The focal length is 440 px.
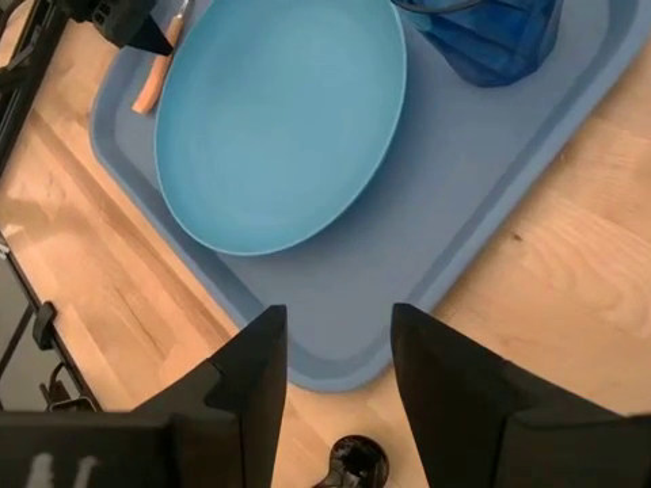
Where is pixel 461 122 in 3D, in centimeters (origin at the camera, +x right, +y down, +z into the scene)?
(9.1, -8.2, 30.3)

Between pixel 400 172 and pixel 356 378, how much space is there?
0.15 meters

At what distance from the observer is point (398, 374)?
100mm

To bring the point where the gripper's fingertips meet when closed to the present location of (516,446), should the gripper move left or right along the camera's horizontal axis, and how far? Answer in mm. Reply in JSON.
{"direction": "right", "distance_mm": 22}

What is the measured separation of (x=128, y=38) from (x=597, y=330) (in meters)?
0.39

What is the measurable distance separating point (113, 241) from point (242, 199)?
19.7 cm

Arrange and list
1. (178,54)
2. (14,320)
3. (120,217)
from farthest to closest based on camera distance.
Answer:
(14,320) > (120,217) > (178,54)

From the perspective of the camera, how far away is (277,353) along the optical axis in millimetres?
81

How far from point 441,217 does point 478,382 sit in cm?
24.4

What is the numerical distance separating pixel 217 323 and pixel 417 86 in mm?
256

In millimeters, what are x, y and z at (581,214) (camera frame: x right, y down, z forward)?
(147, -17, 263)

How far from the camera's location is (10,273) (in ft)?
1.97

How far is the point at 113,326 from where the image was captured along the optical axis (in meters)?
0.46

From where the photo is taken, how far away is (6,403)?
212.5cm

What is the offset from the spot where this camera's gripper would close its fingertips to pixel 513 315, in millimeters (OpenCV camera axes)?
(110, 24, 164)

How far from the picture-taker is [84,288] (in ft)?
1.64

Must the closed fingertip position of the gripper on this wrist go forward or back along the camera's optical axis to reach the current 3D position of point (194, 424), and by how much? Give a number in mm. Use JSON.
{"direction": "back", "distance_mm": 70}

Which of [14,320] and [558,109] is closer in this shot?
[558,109]

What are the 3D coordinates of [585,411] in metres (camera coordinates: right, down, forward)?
(0.035, 0.022, 0.061)

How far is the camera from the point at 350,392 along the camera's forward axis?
321 mm

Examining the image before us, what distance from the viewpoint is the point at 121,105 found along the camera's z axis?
50.1cm

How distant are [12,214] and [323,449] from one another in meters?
0.57

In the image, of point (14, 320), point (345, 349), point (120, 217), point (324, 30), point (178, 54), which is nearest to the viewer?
point (345, 349)

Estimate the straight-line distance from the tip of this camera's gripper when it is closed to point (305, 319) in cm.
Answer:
23.9

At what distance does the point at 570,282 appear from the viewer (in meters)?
0.26

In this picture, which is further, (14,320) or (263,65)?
(14,320)

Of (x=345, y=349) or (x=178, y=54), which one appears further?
(x=178, y=54)
